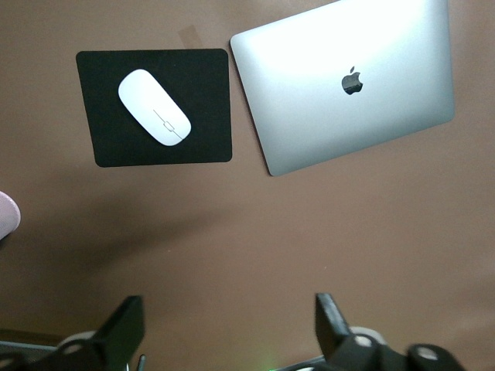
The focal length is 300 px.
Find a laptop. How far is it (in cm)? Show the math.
Location: (344, 76)
Endpoints: (249, 107), (448, 43)
Size in pixels = √((448 - 249)² + (107 - 43)²) = 209 px
Real size ≈ 30.3 cm
Depth = focal length · real size / size in pixels = 300 · 30.3 / 209 = 43.5 cm
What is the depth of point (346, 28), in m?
0.410
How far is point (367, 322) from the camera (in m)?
0.600
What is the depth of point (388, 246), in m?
0.543
